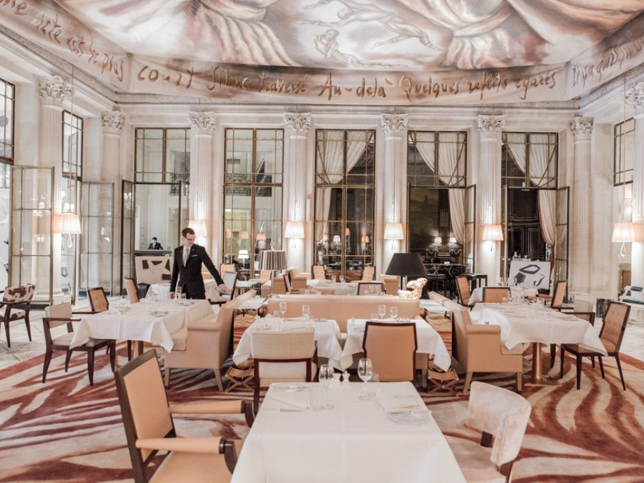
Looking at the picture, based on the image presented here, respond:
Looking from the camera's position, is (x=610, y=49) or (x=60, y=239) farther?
(x=60, y=239)

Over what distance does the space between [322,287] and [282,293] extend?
3.59 feet

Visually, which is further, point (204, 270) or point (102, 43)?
point (204, 270)

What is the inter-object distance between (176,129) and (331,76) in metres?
5.72

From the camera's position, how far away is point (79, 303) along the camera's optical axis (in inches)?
463

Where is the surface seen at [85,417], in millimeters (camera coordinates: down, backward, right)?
(1612, -4367, -2161)

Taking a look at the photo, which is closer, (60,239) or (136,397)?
(136,397)

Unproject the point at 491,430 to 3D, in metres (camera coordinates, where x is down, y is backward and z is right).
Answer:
(1.03, -2.53, 0.93)

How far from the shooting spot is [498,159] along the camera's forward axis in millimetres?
13153

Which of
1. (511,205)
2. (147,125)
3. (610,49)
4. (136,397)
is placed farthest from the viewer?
(511,205)

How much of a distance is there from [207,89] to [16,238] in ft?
17.0

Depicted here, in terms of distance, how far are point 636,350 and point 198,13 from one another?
993 centimetres

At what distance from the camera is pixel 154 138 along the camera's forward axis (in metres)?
14.2

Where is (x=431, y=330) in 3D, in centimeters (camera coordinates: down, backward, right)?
(99, -522, 123)

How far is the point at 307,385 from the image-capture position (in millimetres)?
2899

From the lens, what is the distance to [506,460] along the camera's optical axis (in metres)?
2.16

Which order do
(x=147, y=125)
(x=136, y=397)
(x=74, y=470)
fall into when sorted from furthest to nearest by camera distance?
(x=147, y=125) → (x=74, y=470) → (x=136, y=397)

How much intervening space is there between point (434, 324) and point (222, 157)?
31.5 ft

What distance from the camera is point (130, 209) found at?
46.1 feet

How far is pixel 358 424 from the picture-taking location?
228cm

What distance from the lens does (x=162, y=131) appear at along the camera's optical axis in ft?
47.1

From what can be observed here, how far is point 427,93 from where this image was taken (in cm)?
1105

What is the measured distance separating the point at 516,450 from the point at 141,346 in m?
4.74
